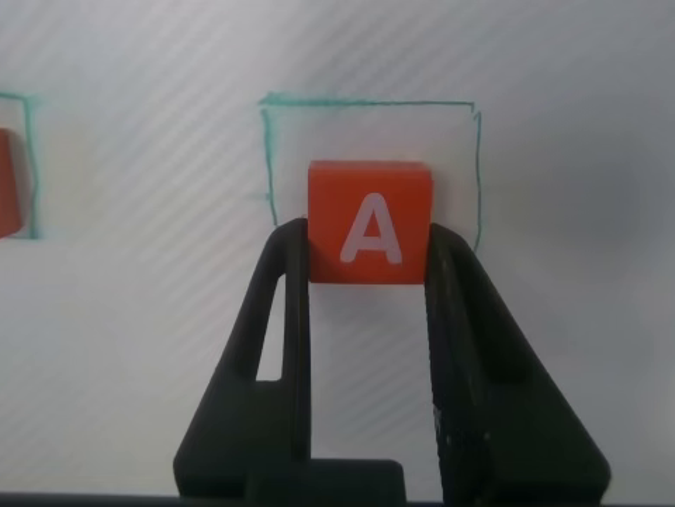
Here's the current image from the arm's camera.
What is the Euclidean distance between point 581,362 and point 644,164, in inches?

2.4 inches

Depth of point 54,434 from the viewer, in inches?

6.1 inches

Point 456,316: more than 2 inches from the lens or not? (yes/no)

yes

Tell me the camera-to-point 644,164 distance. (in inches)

4.8 inches

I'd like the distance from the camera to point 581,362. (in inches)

5.5 inches

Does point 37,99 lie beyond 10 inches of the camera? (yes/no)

no

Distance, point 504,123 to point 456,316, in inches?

2.3 inches

